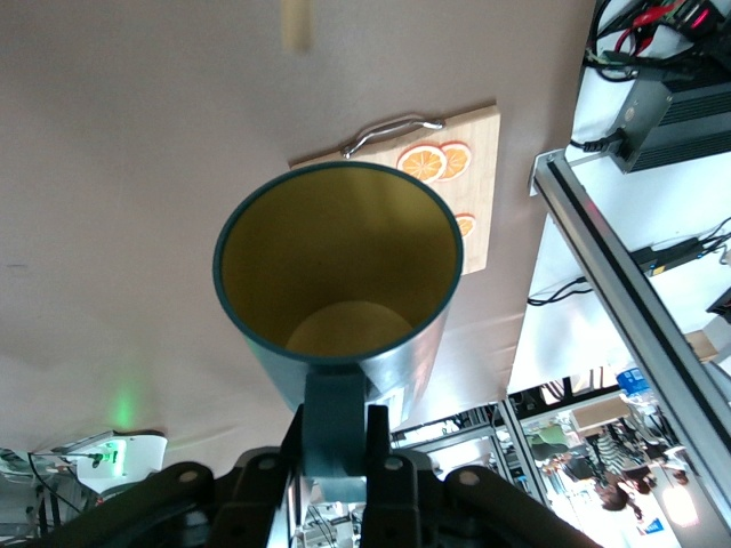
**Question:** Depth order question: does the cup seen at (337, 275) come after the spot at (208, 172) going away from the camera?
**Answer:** No.

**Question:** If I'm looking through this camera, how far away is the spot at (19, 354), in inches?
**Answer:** 26.5 inches.

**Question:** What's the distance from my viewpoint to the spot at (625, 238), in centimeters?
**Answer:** 83.6 centimeters.

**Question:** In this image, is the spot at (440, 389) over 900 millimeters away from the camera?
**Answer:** Yes.

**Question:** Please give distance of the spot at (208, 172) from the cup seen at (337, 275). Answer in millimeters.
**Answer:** 331 millimeters.

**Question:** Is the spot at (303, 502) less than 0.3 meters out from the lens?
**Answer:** Yes.

